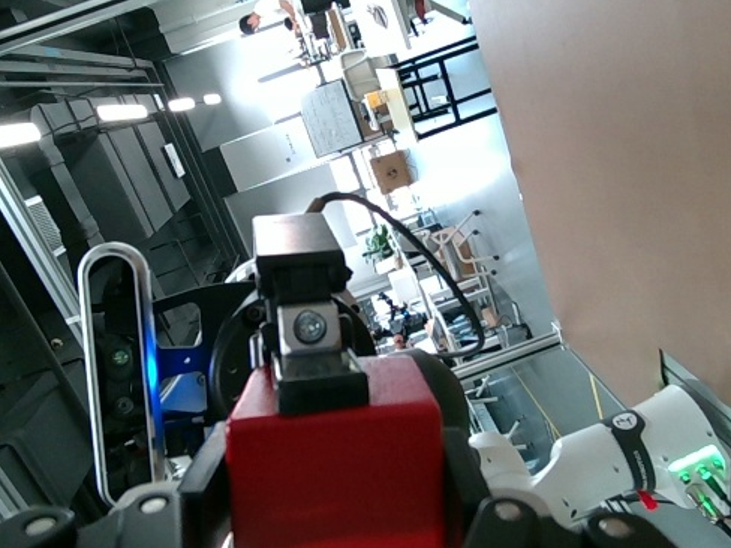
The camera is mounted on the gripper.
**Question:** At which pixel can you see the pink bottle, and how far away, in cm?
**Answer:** not in this picture

